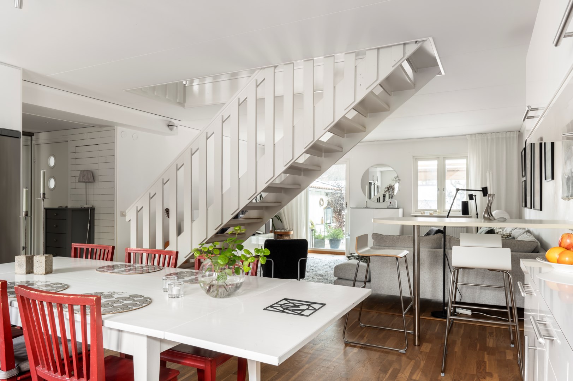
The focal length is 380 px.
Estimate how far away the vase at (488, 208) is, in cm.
298.0
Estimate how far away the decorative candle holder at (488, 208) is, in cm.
298.0
